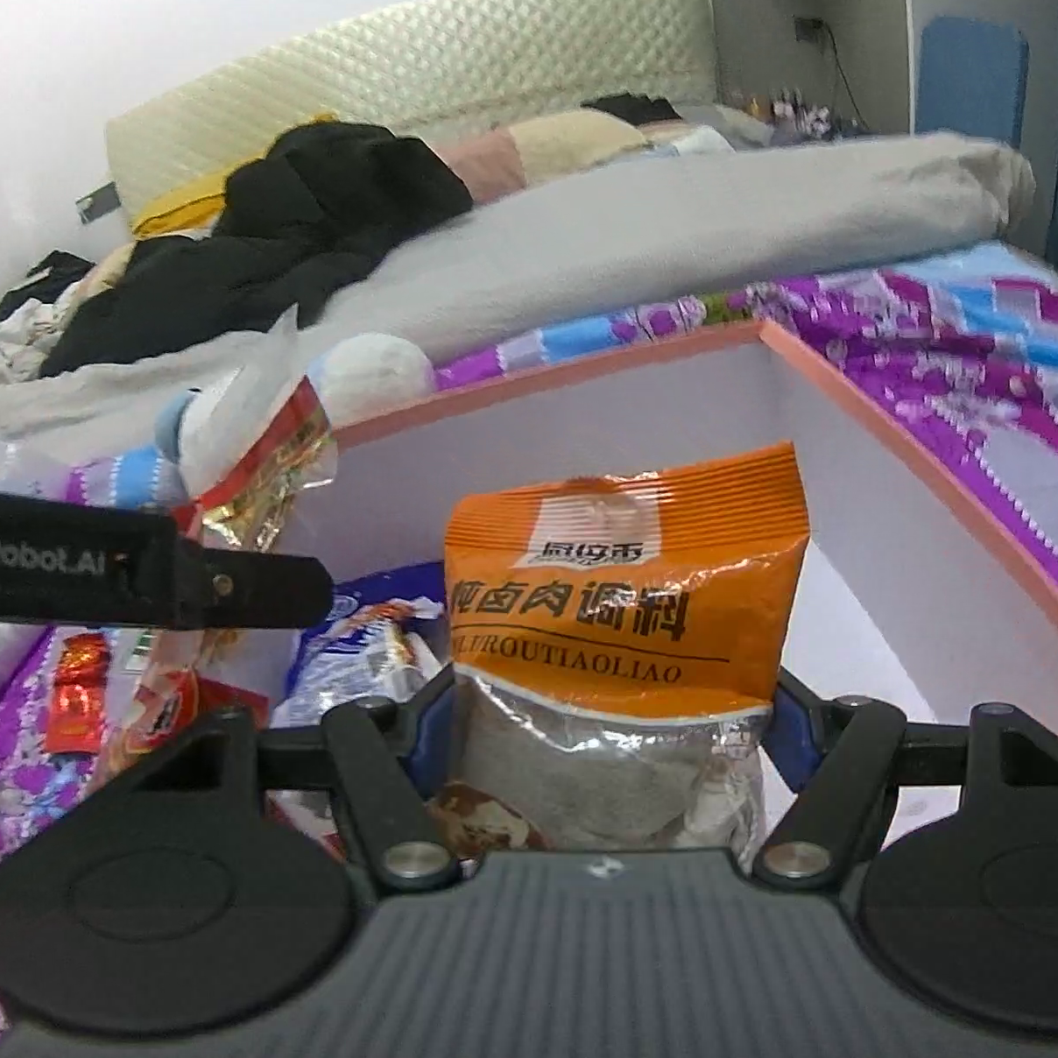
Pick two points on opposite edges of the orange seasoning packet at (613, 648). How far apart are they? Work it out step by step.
Physical size: about 6.6 cm
Edges: (451, 641), (780, 657)
Size in pixels = sqrt((780 - 451)^2 + (657 - 641)^2) = 329 px
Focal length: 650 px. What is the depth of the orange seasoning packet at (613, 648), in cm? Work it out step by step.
Depth = focal length * physical size / size in pixels = 650 * 6.6 / 329 = 13.0 cm
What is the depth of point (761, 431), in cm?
40.1
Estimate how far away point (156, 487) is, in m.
0.495
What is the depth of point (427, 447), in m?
0.361
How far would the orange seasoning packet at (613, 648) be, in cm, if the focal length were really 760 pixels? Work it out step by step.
Depth = focal length * physical size / size in pixels = 760 * 6.6 / 329 = 15.2 cm
